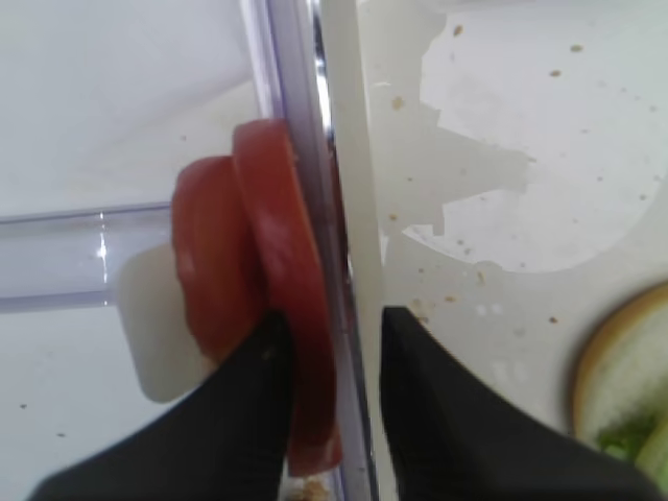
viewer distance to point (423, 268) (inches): 6.7
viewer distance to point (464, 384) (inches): 3.2
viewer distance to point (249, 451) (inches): 2.7
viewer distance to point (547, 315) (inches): 6.8
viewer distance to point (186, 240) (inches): 4.3
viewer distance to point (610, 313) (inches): 6.7
